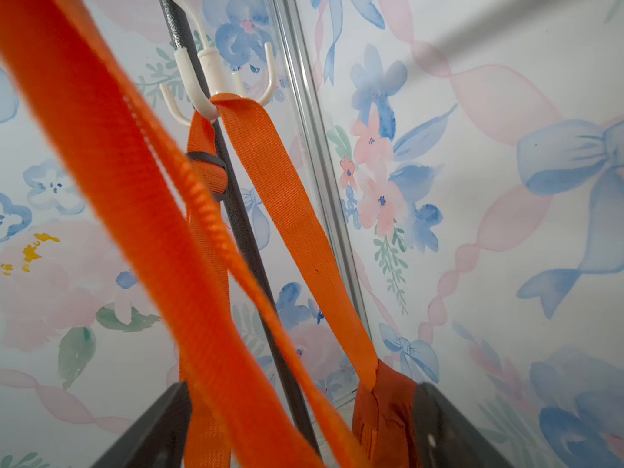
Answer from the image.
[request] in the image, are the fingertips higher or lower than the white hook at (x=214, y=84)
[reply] lower
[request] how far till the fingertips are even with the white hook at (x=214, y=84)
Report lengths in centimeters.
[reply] 16
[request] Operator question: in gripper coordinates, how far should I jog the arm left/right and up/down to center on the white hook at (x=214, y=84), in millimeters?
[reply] left: 66 and up: 84
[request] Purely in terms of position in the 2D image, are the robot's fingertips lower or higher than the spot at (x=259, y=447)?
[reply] higher
